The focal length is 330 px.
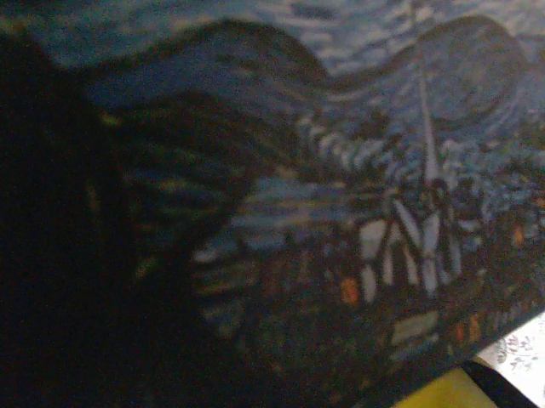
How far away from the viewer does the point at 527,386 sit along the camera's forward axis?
315mm

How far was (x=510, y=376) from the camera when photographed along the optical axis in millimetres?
292

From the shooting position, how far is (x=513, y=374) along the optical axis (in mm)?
294

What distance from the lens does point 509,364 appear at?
11.33 inches

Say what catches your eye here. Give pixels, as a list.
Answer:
- tin (341, 170)
